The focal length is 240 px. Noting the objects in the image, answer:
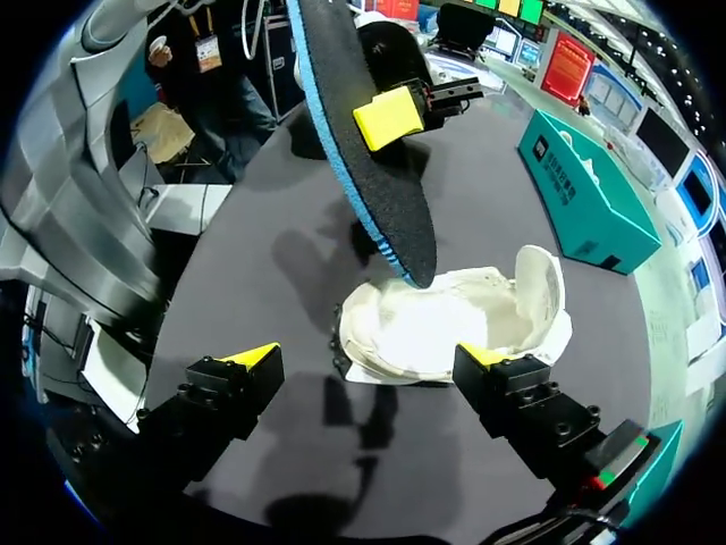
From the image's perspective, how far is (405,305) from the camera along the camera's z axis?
202mm

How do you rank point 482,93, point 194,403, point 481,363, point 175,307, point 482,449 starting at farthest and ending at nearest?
1. point 175,307
2. point 482,449
3. point 482,93
4. point 481,363
5. point 194,403

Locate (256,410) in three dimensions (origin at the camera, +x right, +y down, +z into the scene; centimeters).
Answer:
(-4.4, 5.9, 7.4)

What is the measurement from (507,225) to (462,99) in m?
0.288

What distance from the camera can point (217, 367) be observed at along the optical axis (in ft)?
0.217

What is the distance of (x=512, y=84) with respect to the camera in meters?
3.637

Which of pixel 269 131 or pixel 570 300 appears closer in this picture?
pixel 570 300

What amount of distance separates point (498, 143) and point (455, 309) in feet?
1.793

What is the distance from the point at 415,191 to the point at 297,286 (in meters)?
0.194

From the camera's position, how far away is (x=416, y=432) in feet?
0.669

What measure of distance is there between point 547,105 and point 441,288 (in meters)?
6.203

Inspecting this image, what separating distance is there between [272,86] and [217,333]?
1.973 m

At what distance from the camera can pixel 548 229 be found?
37.0 cm

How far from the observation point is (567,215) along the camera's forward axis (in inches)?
13.03

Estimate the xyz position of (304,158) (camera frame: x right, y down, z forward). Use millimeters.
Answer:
(-120, -194, 416)

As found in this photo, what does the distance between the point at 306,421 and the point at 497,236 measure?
37.1 centimetres

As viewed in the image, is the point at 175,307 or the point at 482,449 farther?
the point at 175,307

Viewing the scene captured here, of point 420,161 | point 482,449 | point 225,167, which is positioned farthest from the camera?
point 225,167

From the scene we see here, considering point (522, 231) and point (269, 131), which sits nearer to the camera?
point (522, 231)

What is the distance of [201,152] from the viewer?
144.7 cm

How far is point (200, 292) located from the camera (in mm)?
267

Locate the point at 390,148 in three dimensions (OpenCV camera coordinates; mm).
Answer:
(13, -63, 124)

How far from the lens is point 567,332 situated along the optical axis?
0.671 feet
